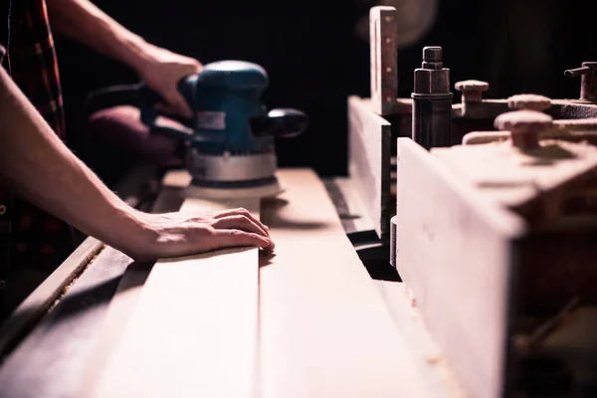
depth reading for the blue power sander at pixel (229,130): 5.2 feet
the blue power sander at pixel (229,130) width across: 0.5 feet
